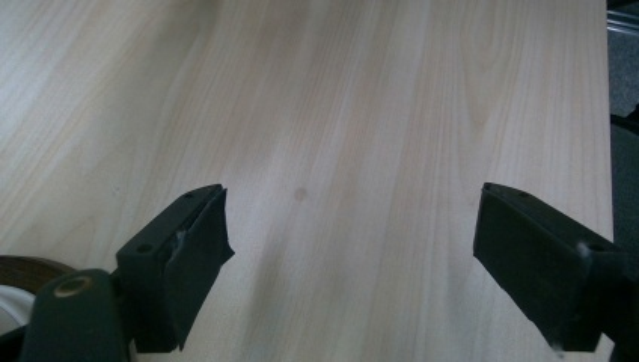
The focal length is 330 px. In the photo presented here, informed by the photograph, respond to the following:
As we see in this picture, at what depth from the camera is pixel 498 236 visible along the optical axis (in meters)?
0.09

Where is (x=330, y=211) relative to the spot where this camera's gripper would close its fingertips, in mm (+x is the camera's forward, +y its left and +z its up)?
(40, 4, -7)

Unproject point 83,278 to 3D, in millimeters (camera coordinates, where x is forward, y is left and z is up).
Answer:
(62, 45, -19)

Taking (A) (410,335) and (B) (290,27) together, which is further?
(B) (290,27)

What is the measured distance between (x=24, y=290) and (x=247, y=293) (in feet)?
0.27

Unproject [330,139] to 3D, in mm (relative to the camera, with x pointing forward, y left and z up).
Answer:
(165, -6, 21)

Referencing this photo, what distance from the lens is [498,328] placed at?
0.14 meters

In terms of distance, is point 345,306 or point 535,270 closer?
point 535,270

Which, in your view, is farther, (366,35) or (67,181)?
(366,35)

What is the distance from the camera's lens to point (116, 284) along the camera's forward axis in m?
0.06

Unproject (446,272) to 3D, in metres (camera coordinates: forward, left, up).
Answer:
(0.147, -0.057, -0.041)

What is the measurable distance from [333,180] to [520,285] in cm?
9.3

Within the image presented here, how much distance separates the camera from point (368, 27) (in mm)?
189

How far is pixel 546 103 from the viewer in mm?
178

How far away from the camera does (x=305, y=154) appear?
0.531 feet

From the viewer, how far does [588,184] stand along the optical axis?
16.3 centimetres

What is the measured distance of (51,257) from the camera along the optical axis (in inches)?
5.51

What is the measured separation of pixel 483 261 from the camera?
0.306 feet

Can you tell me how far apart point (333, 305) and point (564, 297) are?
91mm

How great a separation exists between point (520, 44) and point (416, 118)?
0.276 feet

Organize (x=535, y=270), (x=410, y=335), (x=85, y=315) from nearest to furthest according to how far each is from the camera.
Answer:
(x=85, y=315) → (x=535, y=270) → (x=410, y=335)

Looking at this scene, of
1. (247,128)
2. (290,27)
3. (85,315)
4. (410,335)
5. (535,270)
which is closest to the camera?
(85,315)

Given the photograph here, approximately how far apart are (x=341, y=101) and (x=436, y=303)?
10.8cm

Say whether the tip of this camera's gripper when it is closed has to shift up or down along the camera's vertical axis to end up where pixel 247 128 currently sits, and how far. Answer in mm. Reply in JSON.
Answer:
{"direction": "up", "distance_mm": 34}

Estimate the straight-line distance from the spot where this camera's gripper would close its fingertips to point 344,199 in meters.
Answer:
0.04

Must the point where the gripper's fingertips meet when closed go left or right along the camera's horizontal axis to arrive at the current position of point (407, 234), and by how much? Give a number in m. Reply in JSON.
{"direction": "right", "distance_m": 0.031}

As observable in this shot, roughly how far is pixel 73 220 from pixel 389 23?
7.59 inches
